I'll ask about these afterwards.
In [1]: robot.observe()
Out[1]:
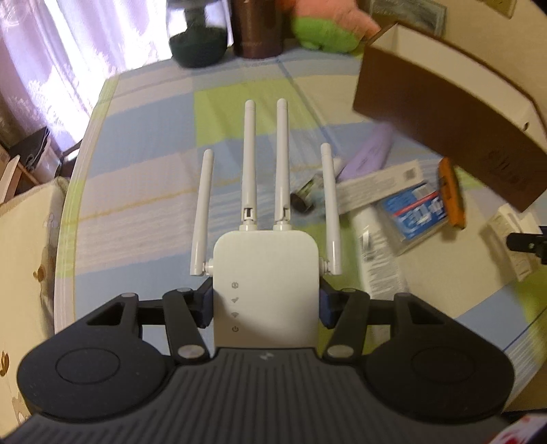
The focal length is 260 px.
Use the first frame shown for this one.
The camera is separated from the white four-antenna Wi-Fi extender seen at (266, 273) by 12.3 centimeters.
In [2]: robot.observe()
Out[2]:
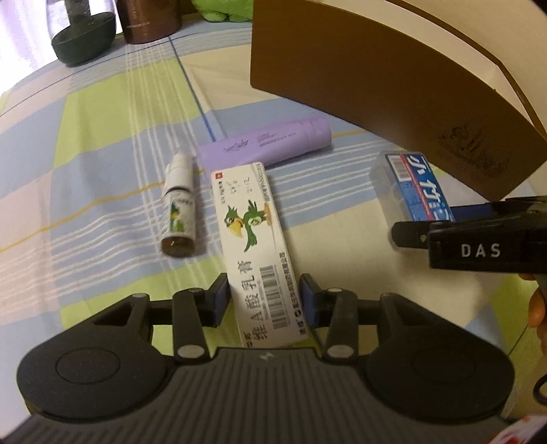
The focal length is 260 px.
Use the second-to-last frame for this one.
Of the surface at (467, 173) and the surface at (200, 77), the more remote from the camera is the surface at (200, 77).
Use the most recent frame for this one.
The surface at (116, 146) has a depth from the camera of 21.3 centimeters.
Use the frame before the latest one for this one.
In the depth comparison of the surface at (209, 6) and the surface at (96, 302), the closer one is the surface at (96, 302).
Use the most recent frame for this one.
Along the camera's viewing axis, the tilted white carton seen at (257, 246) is 15.5 centimeters out.
